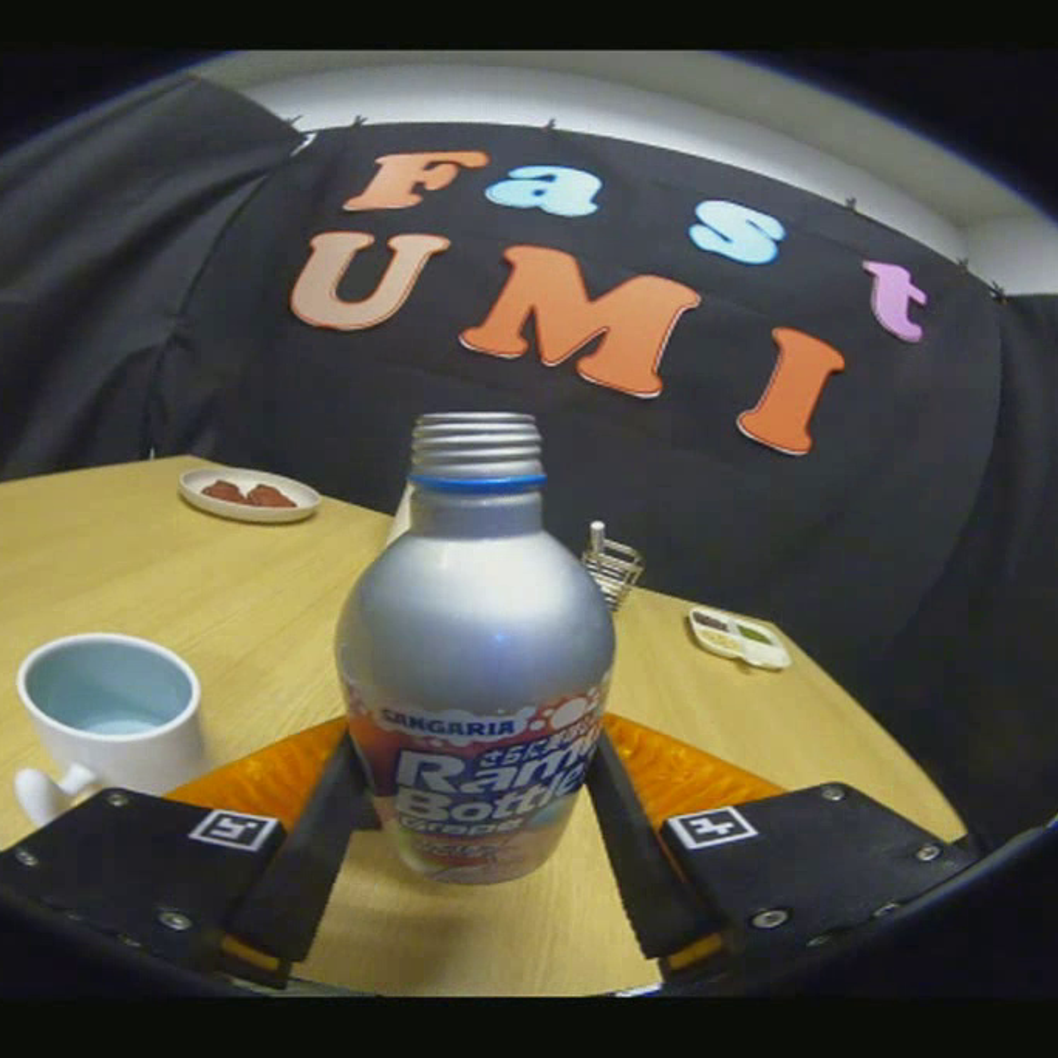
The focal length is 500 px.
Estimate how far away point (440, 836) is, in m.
0.112
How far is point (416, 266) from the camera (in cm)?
84.3
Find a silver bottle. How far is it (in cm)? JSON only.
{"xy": [475, 633], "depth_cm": 9.4}
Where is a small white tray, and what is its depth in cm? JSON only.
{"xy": [737, 638], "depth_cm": 66.1}
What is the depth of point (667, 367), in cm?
78.6
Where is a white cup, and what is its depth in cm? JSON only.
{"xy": [107, 713], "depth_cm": 17.0}
